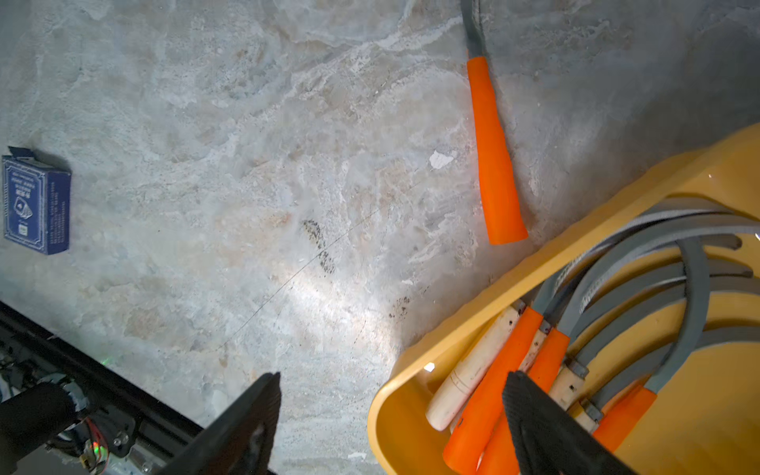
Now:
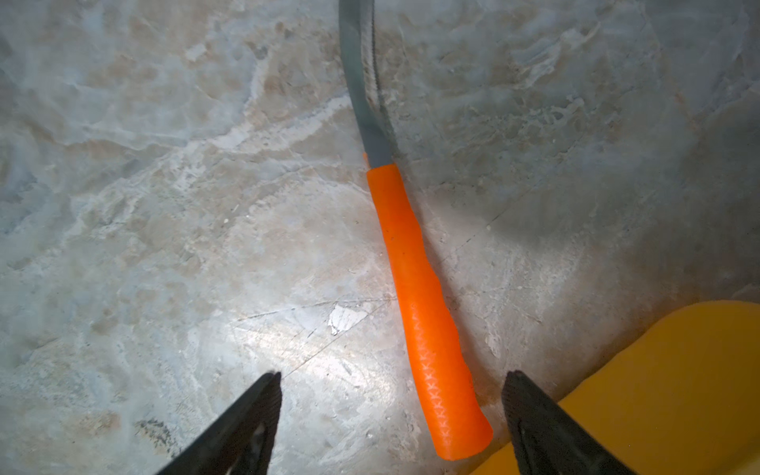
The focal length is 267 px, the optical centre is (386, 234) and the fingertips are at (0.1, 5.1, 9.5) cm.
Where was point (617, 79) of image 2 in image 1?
[633, 8]
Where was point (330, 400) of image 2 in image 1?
[422, 217]
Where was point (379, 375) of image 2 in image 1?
[455, 202]
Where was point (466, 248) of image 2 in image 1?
[522, 117]
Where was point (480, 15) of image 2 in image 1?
out of view
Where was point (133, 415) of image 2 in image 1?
[300, 215]
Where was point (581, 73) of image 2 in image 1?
[609, 4]
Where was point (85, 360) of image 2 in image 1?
[280, 176]
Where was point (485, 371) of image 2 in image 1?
[526, 205]
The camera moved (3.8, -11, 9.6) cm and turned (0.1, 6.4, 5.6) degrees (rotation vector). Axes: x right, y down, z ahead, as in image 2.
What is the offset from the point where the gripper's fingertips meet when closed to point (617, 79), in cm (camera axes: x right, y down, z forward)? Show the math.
Same point in image 1: (633, 8)
Lens distortion: small, but non-square pixels can throw off triangulation
Estimated depth ≈ 13.1 cm
Right of the camera ≈ 11.3 cm
Down from the camera ≈ -7.1 cm
Offset = (right, down, depth) − fingertips = (11.3, -7.1, 13.1) − (0.1, 5.1, 9.5) = (11.2, -12.2, 3.6) cm
Is that point where the fingertips would close? no
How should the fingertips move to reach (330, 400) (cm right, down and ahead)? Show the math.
Same point in image 1: (422, 217)
Lens distortion: small
Corrected for the turn = (422, 217) rotated by (-0.1, -6.4, -5.6) degrees = (390, 216)
Shift in y = 216 − 400 = -184 px
Pixels from centre = 216 − 234 = -18 px
Depth = (focal length × move down − pixels from centre × move ahead) ÷ shift = (267 × (-11) − (-18) × 9.6) ÷ (-184) = (-2937 − (-172.8)) ÷ (-184) = -2764.2 ÷ (-184) = 15.0 cm
Right of the camera ≈ -3.2 cm
Down from the camera ≈ 8.7 cm
Offset = (right, down, depth) − fingertips = (-3.2, 8.7, 15.0) − (0.1, 5.1, 9.5) = (-3.3, 3.6, 5.5) cm
Is that point where the fingertips would close? no
